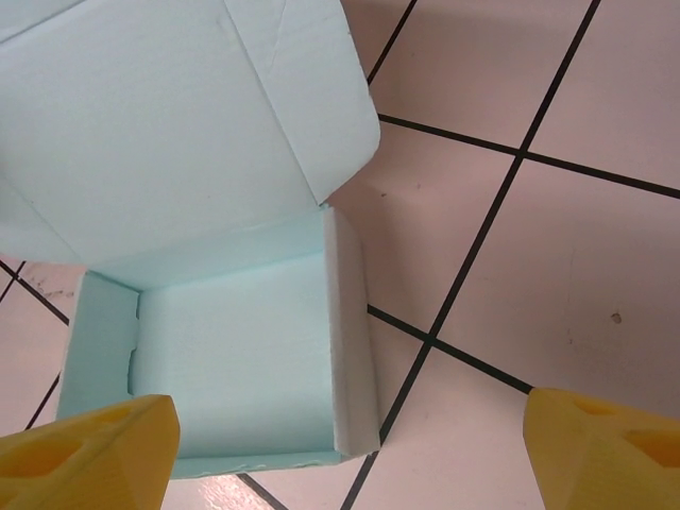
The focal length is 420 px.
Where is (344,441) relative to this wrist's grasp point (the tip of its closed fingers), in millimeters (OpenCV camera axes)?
(0, 30, 54)

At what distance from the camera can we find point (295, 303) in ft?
0.727

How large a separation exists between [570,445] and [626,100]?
0.182 meters

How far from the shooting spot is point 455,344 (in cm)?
18.6

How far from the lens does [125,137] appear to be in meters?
0.162

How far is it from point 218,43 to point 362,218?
11.3cm

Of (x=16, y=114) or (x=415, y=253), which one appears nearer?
(x=16, y=114)

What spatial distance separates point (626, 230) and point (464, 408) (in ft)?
0.333

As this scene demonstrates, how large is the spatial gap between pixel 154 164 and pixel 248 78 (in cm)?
5.7

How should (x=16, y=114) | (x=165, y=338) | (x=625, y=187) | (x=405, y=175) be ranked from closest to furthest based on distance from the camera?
(x=16, y=114) → (x=625, y=187) → (x=405, y=175) → (x=165, y=338)

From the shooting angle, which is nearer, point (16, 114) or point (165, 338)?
point (16, 114)

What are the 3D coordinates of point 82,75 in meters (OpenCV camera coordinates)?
(-0.089, -0.064, 0.144)

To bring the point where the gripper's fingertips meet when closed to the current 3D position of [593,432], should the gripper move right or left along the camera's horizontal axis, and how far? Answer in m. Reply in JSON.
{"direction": "right", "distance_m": 0.040}

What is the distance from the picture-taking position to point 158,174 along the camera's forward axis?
0.175m

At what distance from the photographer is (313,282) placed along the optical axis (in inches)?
8.72

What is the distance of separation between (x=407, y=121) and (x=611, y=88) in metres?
0.098

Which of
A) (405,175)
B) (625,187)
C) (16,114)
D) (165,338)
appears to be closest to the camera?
(16,114)

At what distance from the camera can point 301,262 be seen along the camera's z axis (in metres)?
0.228

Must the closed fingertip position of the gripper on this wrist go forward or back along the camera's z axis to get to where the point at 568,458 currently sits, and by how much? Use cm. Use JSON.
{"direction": "back", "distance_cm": 1.7}

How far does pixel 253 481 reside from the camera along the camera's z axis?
20.0cm

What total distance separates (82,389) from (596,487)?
0.231m

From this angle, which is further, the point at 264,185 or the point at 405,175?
the point at 405,175

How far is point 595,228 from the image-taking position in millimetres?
180

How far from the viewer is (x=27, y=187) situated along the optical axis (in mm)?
179

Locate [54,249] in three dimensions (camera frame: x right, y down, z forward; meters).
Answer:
(-0.143, -0.005, 0.209)

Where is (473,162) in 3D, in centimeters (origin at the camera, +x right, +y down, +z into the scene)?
(6.7, -4.9, 21.0)

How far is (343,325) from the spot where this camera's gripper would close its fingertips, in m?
0.075
